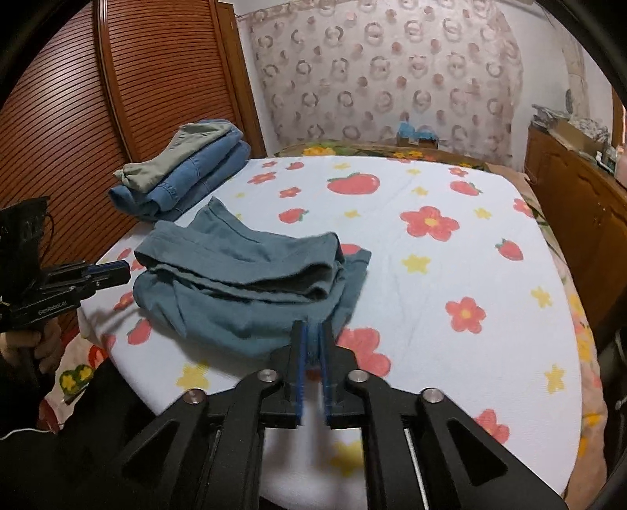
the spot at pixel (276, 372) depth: 86 millimeters
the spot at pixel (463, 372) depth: 153 millimeters
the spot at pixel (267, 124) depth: 2116 millimeters
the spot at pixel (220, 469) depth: 47 millimeters
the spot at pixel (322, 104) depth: 1834 millimeters
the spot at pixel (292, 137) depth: 2146 millimeters
